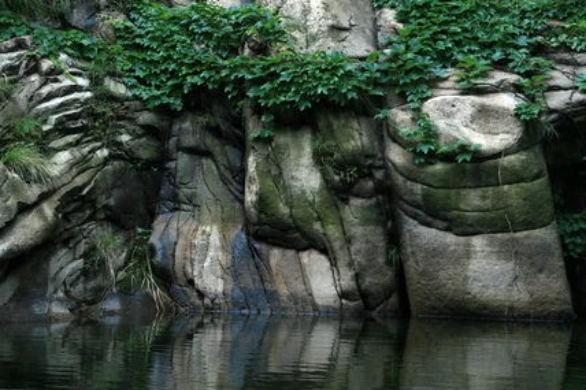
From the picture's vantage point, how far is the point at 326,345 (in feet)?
27.6

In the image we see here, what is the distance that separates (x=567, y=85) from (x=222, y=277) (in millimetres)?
5229

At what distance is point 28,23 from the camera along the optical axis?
1256cm

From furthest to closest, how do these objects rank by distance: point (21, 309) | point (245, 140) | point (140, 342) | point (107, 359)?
point (245, 140)
point (21, 309)
point (140, 342)
point (107, 359)

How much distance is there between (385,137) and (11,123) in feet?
15.5

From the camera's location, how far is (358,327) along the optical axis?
405 inches

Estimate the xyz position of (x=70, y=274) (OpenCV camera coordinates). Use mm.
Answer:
(-2730, 974, 11121)

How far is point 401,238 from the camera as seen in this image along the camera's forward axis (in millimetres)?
11450

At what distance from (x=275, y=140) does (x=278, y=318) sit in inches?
95.8

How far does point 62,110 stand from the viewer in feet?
38.4

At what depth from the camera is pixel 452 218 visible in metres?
11.1

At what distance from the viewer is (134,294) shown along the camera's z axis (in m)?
11.7

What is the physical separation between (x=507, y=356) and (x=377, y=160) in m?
4.43

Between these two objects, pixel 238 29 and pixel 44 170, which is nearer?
pixel 44 170

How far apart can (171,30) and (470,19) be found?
4.27m

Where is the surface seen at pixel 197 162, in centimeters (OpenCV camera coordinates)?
(-134, -46, 1274)

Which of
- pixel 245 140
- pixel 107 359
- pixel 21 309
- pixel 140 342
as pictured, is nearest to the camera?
pixel 107 359

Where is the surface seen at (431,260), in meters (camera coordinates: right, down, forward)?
(1.74, 0.82, 11.23)

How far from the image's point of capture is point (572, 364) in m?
7.32

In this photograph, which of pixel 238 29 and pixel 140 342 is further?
pixel 238 29

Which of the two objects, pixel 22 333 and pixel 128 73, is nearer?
pixel 22 333

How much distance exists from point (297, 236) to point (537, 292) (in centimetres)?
313

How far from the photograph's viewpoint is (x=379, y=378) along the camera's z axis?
20.9 ft
